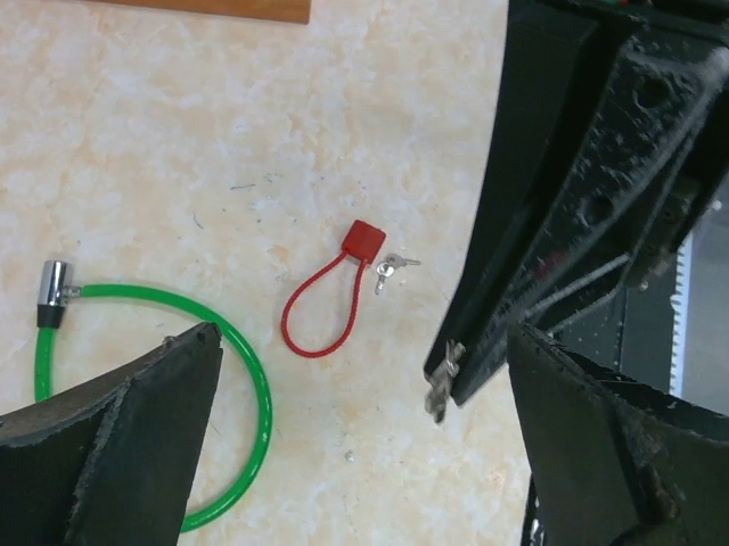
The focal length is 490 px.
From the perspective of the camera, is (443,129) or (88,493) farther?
(443,129)

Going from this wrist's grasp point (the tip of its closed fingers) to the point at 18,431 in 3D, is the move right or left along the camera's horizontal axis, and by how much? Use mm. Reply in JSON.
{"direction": "left", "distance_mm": 49}

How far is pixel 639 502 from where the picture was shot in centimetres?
7.8

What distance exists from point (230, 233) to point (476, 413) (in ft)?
0.937

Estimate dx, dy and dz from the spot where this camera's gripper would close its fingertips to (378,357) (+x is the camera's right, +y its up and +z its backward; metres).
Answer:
(0.014, -0.059, -0.307)

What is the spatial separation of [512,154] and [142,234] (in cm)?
40.1

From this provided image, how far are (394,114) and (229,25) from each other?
20.3cm

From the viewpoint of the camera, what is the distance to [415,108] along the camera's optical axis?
1.723 ft

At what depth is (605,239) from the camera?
16.7 centimetres

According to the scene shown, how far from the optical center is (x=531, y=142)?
5.62 inches

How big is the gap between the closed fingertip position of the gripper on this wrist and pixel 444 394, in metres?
0.042

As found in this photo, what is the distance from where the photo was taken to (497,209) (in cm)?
15.5

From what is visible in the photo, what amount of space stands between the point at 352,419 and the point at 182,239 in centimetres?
23.0

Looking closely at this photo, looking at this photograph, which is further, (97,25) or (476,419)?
(97,25)

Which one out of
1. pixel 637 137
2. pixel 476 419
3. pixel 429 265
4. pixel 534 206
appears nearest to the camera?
pixel 637 137

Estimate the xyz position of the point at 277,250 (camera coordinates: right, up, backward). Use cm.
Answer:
(-8.3, 2.1, -47.0)

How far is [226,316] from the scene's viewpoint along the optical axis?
44.9 cm

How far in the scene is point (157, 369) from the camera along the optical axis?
0.105 m

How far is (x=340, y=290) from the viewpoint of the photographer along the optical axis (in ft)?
1.533

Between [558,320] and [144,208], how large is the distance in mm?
407

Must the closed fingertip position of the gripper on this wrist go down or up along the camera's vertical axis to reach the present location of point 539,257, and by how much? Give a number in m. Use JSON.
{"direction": "up", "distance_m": 0.024}

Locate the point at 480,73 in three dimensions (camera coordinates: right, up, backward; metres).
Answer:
(0.129, 0.222, -0.545)

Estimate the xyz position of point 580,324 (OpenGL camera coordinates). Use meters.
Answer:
(0.211, -0.051, -0.480)

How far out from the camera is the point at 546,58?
0.425 ft

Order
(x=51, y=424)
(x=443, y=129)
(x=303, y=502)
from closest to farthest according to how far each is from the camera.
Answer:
(x=51, y=424), (x=303, y=502), (x=443, y=129)

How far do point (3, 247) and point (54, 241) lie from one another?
0.142ft

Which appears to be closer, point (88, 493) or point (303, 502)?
point (88, 493)
